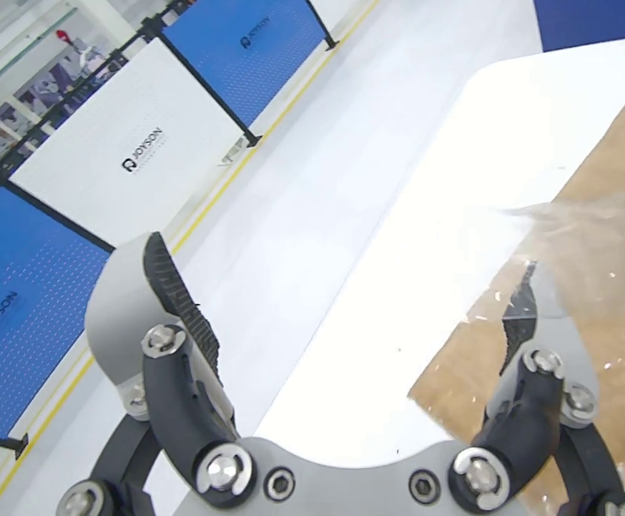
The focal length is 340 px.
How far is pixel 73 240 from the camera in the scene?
2433mm

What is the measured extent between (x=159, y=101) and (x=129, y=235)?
103.2cm

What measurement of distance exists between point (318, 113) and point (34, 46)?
3641 mm

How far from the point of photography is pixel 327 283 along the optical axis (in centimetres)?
155.2

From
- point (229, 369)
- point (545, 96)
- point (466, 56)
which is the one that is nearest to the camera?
point (545, 96)

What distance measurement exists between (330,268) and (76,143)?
78.28 inches

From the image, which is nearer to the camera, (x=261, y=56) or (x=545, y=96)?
(x=545, y=96)

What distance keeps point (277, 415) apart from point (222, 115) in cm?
295.9

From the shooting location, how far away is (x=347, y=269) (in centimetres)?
152.8

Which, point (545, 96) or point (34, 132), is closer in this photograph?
point (545, 96)

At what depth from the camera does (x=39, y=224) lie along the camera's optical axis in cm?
229.8

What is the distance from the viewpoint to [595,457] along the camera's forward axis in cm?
6.9

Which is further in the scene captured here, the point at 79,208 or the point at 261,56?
the point at 261,56

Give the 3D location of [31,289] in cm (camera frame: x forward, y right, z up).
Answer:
(232.3, -183.0, -20.4)

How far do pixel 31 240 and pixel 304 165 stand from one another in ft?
5.997

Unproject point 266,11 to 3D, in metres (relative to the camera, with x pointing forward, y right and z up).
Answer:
(3.071, -0.434, 2.273)

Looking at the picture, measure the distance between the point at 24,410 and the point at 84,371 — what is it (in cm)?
47.9

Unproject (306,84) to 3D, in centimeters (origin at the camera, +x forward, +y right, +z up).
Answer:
(334.8, -6.5, 171.9)

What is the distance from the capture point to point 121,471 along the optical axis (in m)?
0.076

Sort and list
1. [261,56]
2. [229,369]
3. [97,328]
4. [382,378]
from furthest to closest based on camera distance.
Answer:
[261,56] > [229,369] > [382,378] > [97,328]

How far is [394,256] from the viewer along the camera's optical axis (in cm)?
50.4

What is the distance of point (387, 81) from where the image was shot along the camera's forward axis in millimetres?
2377

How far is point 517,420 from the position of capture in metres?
0.068
